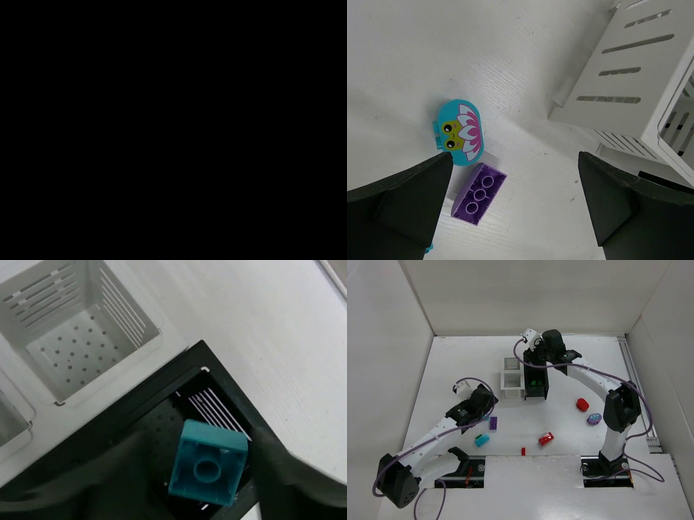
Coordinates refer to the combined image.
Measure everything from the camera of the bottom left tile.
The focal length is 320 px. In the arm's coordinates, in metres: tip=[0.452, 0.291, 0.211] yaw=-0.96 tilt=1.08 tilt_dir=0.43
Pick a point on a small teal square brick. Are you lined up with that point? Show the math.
Small teal square brick: pixel (208, 463)
Going straight down, the gripper lands at: (200, 436)
Gap right in the image ~ 0.003 m
Gap up in the image ~ -0.013 m
Image right, in the arm's axes = (cos(yaw), sin(yaw)) = (cos(-0.96), sin(-0.96)) = (0.574, -0.819)
Image up, in the arm's axes = (-sin(yaw), cos(yaw)) = (0.819, 0.574)
Move = gap right * image right + gap up * image up = 0.003 * (0.574, -0.819) + (-0.013) * (0.819, 0.574) = (-0.009, -0.010) m
Goal = tip + move = (0.452, 0.291) + (-0.009, -0.010) = (0.443, 0.281) m
Distance to move = sqrt((-0.009)**2 + (-0.010)**2) = 0.013 m
Lined up (within 0.02 m)? 0.013 < 0.02, so yes
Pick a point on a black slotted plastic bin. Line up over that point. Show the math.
Black slotted plastic bin: pixel (225, 378)
Going straight down, the gripper lands at: (200, 436)
Gap right in the image ~ 0.030 m
Gap up in the image ~ 0.040 m
Image right, in the arm's axes = (cos(yaw), sin(yaw)) = (cos(-0.96), sin(-0.96)) = (0.574, -0.819)
Image up, in the arm's axes = (-sin(yaw), cos(yaw)) = (0.819, 0.574)
Move = gap right * image right + gap up * image up = 0.030 * (0.574, -0.819) + 0.040 * (0.819, 0.574) = (0.050, -0.002) m
Goal = tip + move = (0.452, 0.291) + (0.050, -0.002) = (0.502, 0.289) m
Distance to move = sqrt(0.050**2 + (-0.002)**2) = 0.050 m
Lined up before the move (within 0.02 m)? 0.050 >= 0.02, so no
